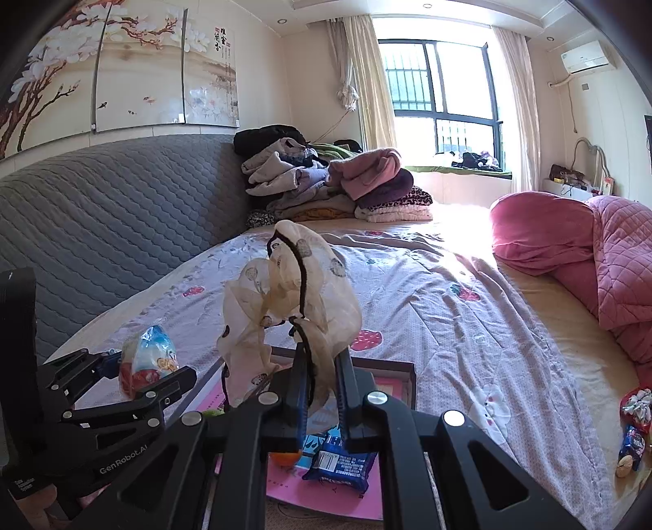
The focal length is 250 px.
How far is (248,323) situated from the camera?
0.421ft

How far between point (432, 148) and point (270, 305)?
135.67 inches

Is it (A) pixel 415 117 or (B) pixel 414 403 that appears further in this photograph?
(A) pixel 415 117

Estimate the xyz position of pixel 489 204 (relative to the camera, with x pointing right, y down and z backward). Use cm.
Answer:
(186.7, -91.5, -226.4)

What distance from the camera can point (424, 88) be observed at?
2.354 m

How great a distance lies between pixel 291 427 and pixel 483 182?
3.002m

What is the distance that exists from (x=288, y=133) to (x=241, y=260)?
0.917 m

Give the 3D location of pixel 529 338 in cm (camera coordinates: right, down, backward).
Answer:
(36.0, 9.4, -32.1)

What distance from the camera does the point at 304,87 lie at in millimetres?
2164

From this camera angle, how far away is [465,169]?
221.0 centimetres

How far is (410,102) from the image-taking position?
251.6cm

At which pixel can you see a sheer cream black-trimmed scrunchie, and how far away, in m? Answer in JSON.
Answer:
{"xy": [285, 294], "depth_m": 0.124}

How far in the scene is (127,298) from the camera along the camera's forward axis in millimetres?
671

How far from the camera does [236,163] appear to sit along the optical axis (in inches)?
50.79

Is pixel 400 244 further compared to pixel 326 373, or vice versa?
pixel 400 244

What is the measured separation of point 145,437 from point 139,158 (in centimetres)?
105.8

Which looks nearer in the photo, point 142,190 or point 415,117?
point 142,190

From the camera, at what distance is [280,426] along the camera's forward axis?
7.0 cm
